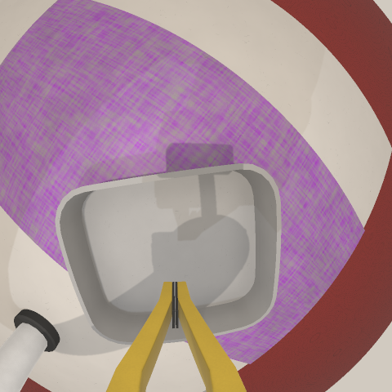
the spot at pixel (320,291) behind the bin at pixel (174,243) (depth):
53 mm.
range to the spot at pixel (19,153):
173 mm.
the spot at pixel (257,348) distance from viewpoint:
263 mm.
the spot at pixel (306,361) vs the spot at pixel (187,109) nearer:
The spot at pixel (187,109).
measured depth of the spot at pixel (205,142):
207 mm.
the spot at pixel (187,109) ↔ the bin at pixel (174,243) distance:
150 mm.
